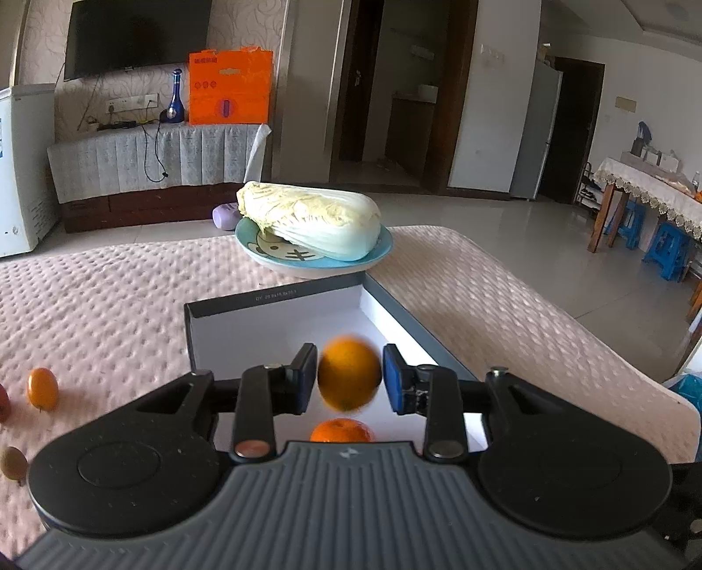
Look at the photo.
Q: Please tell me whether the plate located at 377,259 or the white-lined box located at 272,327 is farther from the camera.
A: the plate
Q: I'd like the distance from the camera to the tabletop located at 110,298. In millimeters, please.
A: 291 millimeters
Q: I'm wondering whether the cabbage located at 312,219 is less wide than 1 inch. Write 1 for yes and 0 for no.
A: 0
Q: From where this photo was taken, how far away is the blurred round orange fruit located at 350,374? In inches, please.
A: 5.0 inches
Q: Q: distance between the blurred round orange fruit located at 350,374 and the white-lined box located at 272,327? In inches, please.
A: 6.8 inches
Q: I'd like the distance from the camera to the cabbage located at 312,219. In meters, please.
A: 0.382 meters
